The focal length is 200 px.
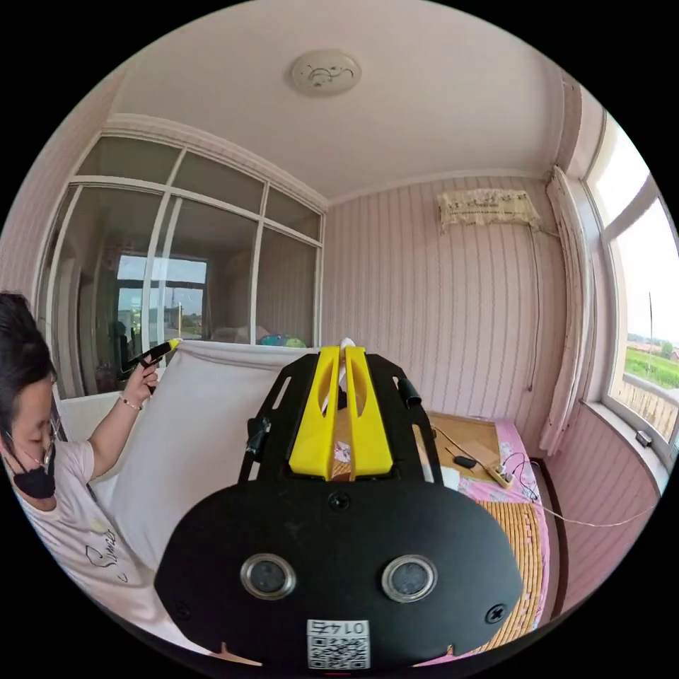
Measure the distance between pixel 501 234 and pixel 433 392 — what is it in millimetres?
1736

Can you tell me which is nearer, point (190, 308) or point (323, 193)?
point (190, 308)

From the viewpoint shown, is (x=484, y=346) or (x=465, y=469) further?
(x=484, y=346)

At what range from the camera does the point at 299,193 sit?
6.984 ft

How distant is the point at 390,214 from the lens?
1.988 meters

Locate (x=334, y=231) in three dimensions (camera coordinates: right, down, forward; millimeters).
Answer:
(-78, -1560, 2453)

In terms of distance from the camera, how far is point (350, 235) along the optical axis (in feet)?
7.639

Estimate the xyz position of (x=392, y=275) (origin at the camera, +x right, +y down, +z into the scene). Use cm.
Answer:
(56.8, -78.0, 207.1)

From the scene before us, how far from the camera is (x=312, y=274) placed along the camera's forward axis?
2.600 meters

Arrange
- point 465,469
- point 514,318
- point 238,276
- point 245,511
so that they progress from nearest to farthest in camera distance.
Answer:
point 245,511 < point 465,469 < point 514,318 < point 238,276

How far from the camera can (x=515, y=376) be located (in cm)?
143.7

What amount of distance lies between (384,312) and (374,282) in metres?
0.375

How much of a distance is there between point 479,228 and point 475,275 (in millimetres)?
488

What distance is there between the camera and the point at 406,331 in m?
2.037

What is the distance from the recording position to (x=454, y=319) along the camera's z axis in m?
1.743

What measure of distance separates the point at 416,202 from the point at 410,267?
77.4 cm

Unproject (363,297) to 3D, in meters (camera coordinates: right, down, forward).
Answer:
(0.273, -0.576, 2.289)

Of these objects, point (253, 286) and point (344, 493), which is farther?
point (253, 286)

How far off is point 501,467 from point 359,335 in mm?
1912

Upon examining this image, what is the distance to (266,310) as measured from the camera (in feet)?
7.314

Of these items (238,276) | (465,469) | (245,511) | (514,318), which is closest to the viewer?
(245,511)

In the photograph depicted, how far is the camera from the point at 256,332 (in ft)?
7.116

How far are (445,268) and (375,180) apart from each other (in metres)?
1.378
